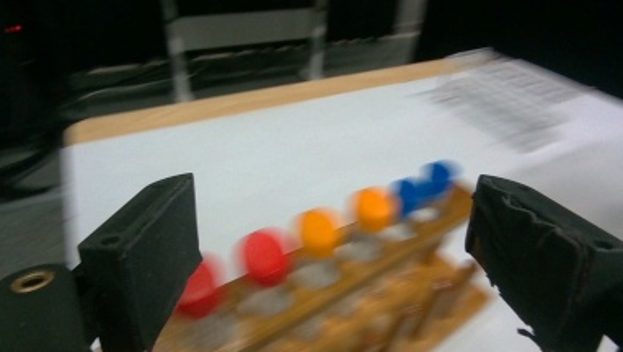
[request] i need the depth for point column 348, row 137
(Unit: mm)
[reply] 457
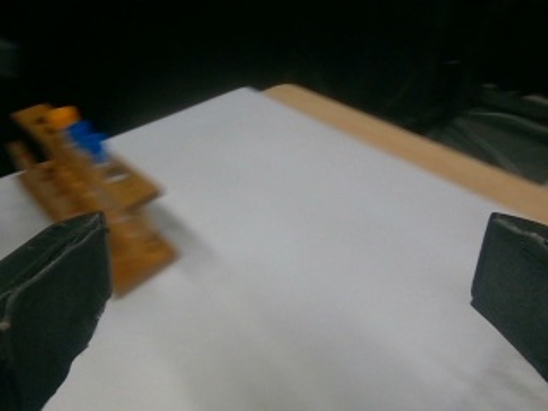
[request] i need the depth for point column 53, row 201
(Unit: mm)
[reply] 360
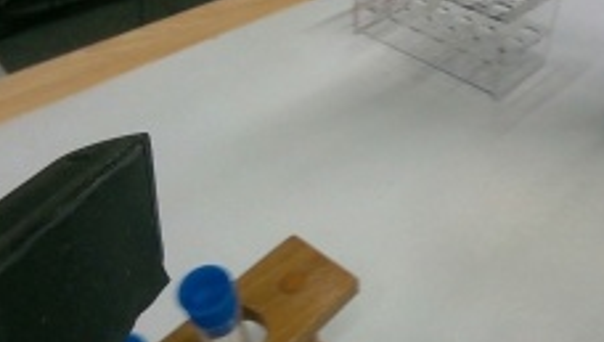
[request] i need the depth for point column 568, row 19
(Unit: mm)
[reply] 520
